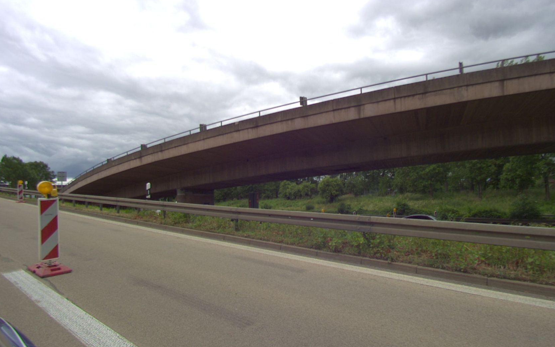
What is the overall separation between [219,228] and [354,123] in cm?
1039

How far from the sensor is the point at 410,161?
19.9 m

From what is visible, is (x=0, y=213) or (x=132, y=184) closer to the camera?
(x=0, y=213)

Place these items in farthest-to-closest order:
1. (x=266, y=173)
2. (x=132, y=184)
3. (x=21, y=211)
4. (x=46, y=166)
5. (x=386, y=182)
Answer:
(x=46, y=166) > (x=386, y=182) > (x=132, y=184) > (x=266, y=173) > (x=21, y=211)

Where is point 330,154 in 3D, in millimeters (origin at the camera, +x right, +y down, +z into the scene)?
(3374, -1167, 21008)

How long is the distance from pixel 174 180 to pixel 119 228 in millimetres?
19395

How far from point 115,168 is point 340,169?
65.2ft

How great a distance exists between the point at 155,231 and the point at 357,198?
58416mm

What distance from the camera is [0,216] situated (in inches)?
612

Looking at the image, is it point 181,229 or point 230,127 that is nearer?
point 181,229

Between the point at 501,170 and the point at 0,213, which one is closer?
the point at 0,213

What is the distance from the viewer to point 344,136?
19.3 meters

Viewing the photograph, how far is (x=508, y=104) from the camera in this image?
49.6 feet

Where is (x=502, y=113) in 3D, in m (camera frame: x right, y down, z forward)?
(11.08, -2.88, 16.12)

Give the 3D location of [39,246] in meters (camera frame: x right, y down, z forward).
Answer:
(-5.81, 1.73, 8.22)

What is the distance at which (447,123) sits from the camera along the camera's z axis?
56.7 ft

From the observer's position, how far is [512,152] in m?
18.7

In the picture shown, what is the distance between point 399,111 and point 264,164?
430 inches

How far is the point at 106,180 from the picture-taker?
33.4 meters

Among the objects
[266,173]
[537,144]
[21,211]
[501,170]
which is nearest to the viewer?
[537,144]

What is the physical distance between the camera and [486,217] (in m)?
25.2

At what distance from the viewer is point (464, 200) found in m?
46.3

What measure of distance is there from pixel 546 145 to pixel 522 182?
3028 cm
